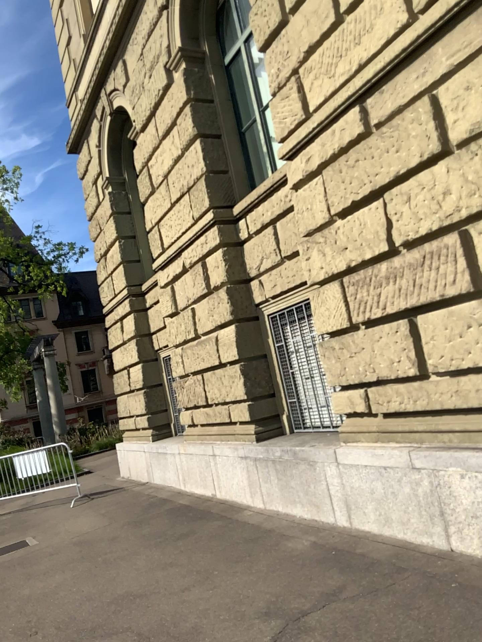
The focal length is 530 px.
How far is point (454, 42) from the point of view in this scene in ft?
11.7

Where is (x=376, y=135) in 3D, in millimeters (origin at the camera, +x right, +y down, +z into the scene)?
(1097, -1434, 4262)

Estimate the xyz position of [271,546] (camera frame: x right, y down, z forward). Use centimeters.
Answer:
(28, 204, 466)

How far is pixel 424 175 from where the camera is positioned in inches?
152

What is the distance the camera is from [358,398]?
470 centimetres

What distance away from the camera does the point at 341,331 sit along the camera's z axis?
15.8ft

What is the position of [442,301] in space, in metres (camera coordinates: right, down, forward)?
(1.45, -0.09, 3.81)

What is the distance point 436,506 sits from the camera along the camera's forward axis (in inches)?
150

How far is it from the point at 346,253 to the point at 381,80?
1.42 meters

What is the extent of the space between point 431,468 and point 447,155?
7.37 ft

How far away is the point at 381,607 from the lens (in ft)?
10.4

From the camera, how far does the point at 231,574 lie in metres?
4.30

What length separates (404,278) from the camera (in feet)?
13.4

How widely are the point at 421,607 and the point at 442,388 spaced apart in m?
1.48

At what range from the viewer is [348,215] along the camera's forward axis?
15.2 ft
